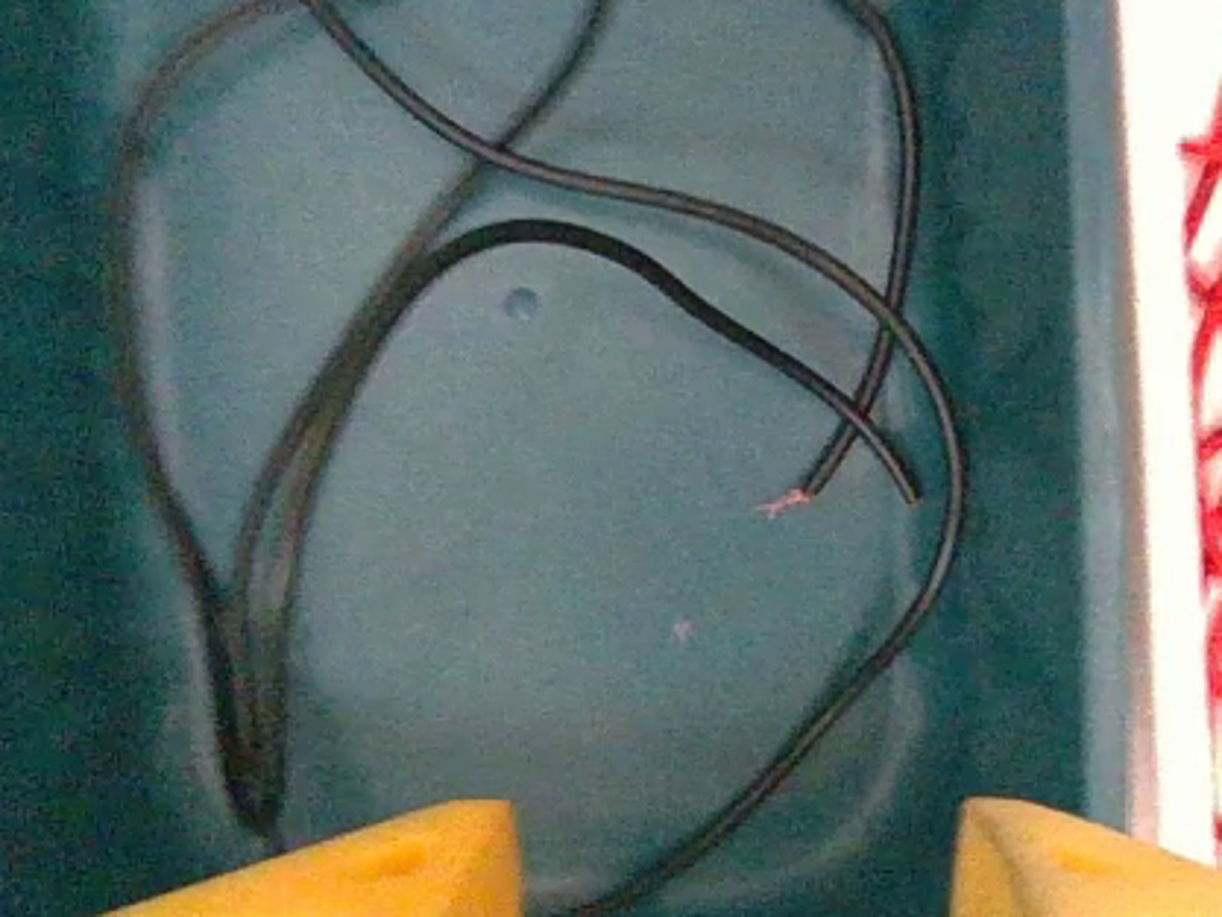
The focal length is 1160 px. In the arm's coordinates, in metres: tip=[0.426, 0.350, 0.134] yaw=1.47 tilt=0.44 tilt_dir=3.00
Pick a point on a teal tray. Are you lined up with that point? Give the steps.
Teal tray: at (564, 616)
Spot straight below the gripper: (723, 620)
Offset right in the picture ≈ -0.028 m
Offset up in the picture ≈ 0.000 m
Picture right, in the arm's axes = (cos(yaw), sin(yaw)) = (cos(1.47), sin(1.47)) = (0.101, 0.995)
Picture up, in the arm's axes = (-sin(yaw), cos(yaw)) = (-0.995, 0.101)
Move = offset right × picture right + offset up × picture up = -0.028 × (0.101, 0.995) + 0.000 × (-0.995, 0.101) = (-0.003, -0.028) m
Goal = tip + move = (0.426, 0.350) + (-0.003, -0.028) = (0.423, 0.322) m
Distance to move = √((-0.003)² + (-0.028)²) = 0.028 m
Lined up (within 0.02 m)? 0.028 ≥ 0.02, so no
